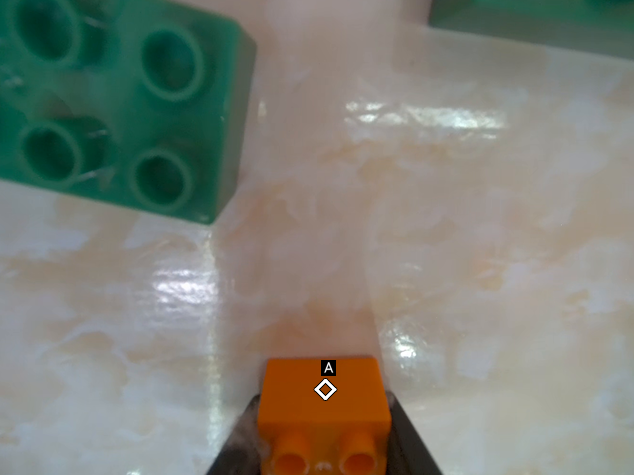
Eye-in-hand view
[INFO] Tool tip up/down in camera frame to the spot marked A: up
